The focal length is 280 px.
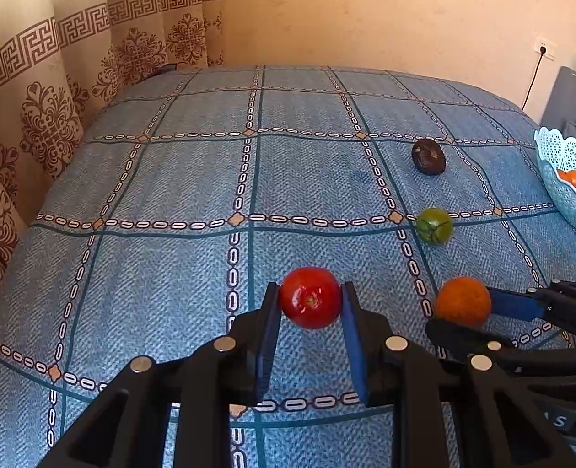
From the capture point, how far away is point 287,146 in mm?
278

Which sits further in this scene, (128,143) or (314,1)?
(314,1)

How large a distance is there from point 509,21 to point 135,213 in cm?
153.1

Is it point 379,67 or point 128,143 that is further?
point 379,67

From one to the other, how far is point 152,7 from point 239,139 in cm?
43.2

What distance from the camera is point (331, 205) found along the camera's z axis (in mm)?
231

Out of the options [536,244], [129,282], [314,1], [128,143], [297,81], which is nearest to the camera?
[129,282]

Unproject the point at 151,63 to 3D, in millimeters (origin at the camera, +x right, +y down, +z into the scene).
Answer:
(-308, -363, 479)

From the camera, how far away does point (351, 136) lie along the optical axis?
0.986 ft

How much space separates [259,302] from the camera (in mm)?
170

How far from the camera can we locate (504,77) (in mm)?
905

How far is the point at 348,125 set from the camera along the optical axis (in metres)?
0.316

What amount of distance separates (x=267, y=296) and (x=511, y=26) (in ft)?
4.967

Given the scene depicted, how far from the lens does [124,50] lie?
426 mm

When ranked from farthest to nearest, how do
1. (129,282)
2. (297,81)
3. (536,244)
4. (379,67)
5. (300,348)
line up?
(379,67)
(297,81)
(536,244)
(129,282)
(300,348)

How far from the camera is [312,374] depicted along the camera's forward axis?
144mm

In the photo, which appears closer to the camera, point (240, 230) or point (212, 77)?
point (240, 230)

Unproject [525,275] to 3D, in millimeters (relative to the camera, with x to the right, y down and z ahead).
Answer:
(206, 41, 179)

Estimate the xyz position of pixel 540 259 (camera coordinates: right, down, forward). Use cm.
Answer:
(24.2, 2.9, 18.9)

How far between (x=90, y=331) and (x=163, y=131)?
23.7 cm

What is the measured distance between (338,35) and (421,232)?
1.041 m

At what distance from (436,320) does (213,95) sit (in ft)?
1.235

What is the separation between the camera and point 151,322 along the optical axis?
158 mm
